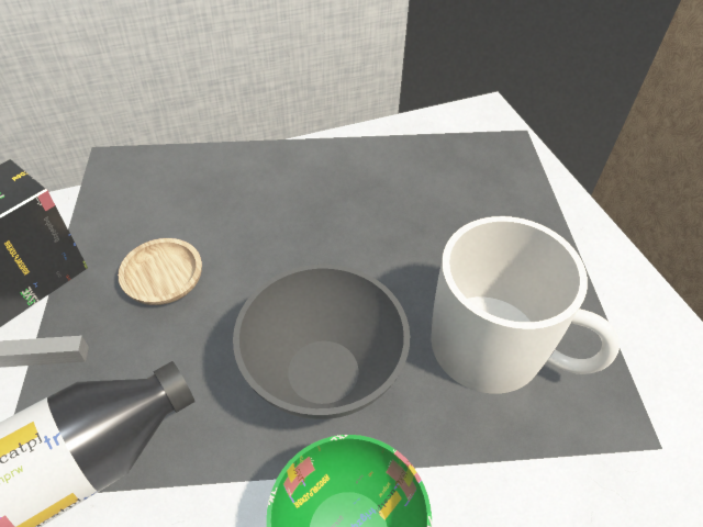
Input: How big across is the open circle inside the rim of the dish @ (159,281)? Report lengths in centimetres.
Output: 5.5
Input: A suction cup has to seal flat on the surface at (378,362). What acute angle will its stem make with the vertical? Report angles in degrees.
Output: 56
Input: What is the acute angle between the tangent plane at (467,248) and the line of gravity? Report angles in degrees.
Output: 1
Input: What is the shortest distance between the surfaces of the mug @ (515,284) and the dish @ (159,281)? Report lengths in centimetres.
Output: 18.1
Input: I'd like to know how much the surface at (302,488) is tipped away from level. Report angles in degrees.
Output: 51
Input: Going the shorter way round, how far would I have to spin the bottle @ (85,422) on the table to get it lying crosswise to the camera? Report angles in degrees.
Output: 36
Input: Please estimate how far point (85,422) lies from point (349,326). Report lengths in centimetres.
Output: 18.2
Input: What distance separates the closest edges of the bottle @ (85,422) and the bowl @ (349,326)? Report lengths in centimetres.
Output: 3.3
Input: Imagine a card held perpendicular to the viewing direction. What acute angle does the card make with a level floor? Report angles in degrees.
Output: 39
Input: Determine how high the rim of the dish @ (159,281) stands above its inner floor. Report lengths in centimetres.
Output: 1.0
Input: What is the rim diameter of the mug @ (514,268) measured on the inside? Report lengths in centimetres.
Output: 8.0
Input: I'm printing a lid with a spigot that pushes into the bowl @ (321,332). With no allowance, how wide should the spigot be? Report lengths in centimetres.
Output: 10.5
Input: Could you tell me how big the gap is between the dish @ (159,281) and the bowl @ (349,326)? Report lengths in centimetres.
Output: 7.3
